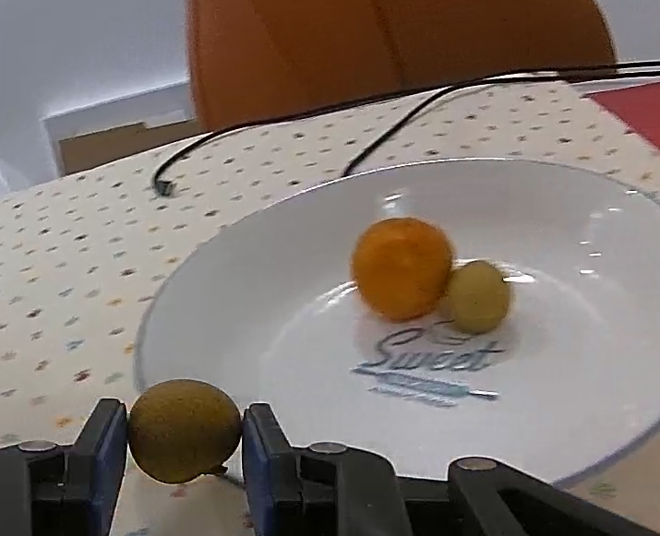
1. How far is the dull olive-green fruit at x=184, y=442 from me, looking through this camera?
5.1in.
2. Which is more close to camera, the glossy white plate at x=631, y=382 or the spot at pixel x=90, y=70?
The glossy white plate at x=631, y=382.
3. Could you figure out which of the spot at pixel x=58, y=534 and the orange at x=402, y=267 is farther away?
The orange at x=402, y=267.
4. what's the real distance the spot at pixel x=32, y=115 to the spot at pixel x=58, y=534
71.6in.
